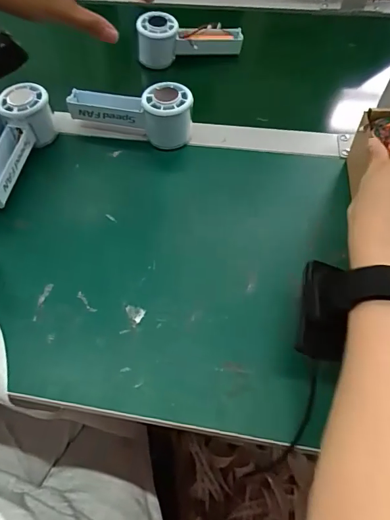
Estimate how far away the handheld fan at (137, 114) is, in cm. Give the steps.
Opposite edges: (67, 108), (193, 108)
Physical span ≈ 15.6 cm
Span in pixels = 193 - 67 = 126 px
Focal length ≈ 400 px
Depth = focal length · physical span / span in pixels = 400 · 15.6 / 126 = 49.5 cm
